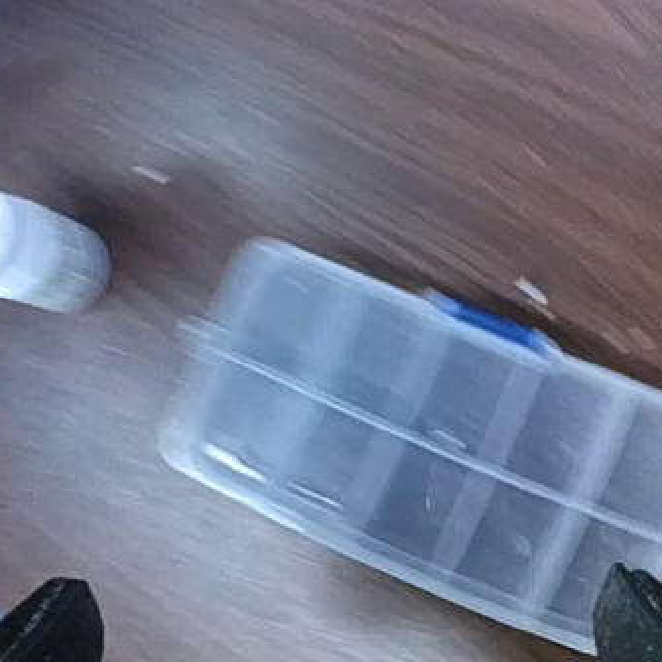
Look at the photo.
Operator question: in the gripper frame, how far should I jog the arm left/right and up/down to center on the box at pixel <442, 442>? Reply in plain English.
Move the gripper 26 mm to the right and 26 mm down.
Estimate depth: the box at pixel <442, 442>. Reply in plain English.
It's 173 mm away.
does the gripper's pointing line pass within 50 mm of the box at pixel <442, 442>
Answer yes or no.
Yes
